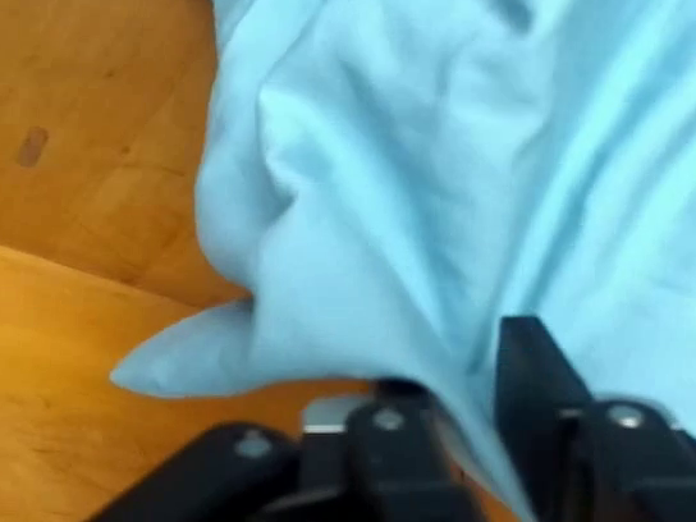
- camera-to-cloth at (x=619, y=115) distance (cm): 19
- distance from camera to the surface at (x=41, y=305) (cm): 36
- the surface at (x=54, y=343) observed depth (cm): 35
